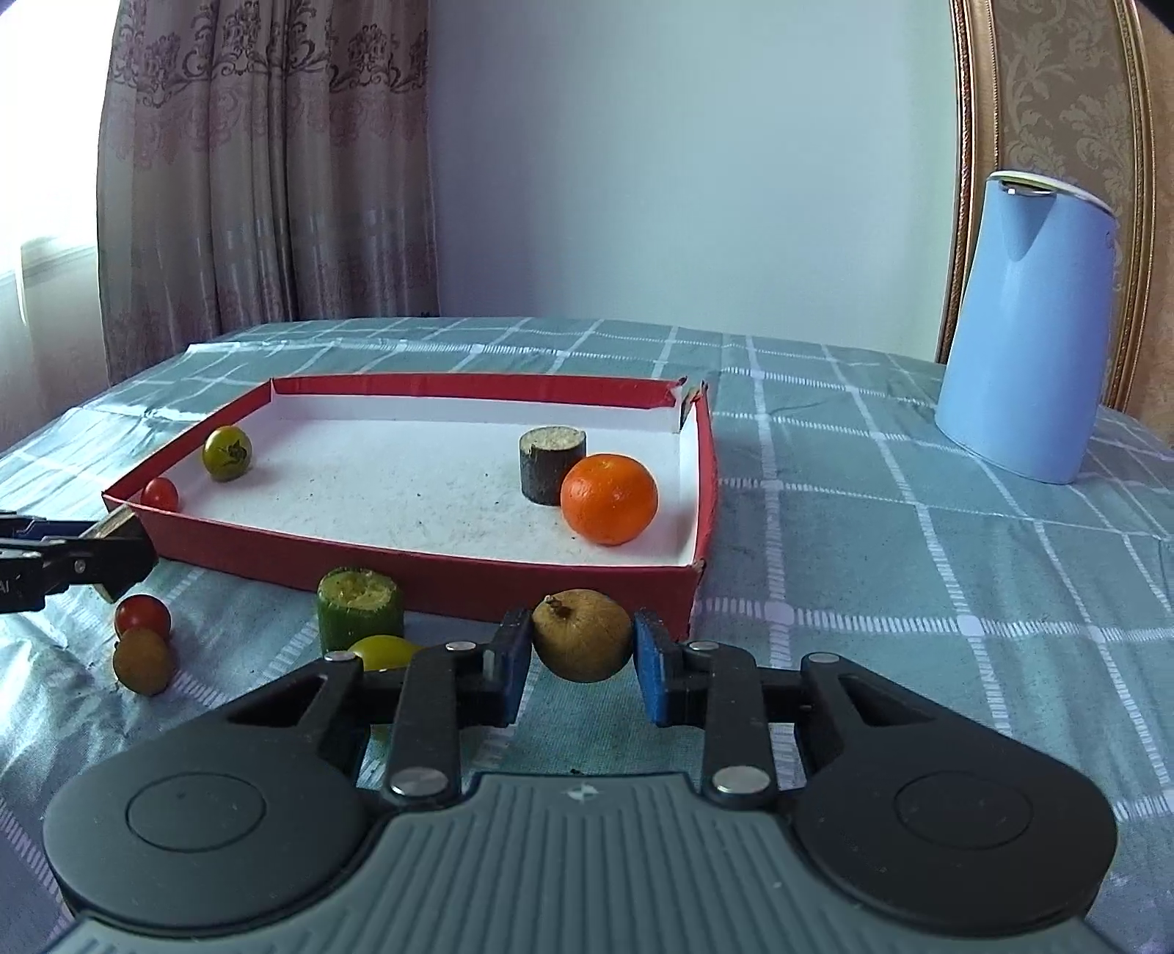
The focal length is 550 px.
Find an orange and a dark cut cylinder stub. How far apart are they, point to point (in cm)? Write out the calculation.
Orange: at (609, 498), depth ≈ 23.3 cm
Dark cut cylinder stub: at (548, 452), depth ≈ 26.2 cm
Offset across the image ≈ 3.5 cm
Depth offset = 26.2 - 23.3 = 2.9 cm
Distance = √(offset across the image² + depth offset²) = √(3.5² + 2.9²) = 4.5 cm
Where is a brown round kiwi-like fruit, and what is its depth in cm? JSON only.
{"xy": [144, 664], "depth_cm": 14.8}
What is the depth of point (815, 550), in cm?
24.3
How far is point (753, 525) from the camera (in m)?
0.261
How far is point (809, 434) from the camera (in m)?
0.359
